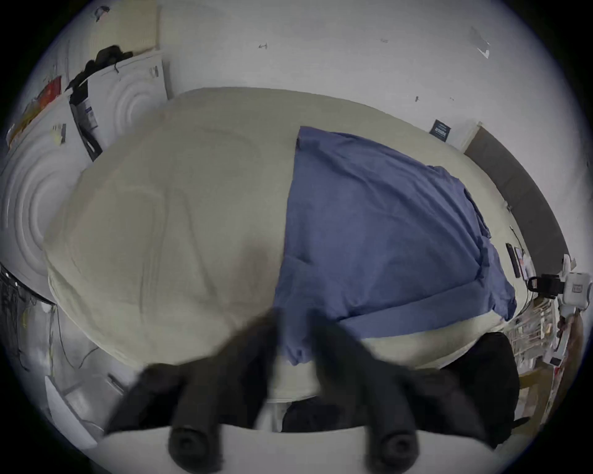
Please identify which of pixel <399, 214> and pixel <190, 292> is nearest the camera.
pixel <190, 292>
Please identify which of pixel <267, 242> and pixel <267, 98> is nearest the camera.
pixel <267, 242>
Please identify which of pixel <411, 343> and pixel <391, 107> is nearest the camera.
pixel <411, 343>
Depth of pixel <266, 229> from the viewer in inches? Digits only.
8.9
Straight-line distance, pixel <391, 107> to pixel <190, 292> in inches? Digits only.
52.1
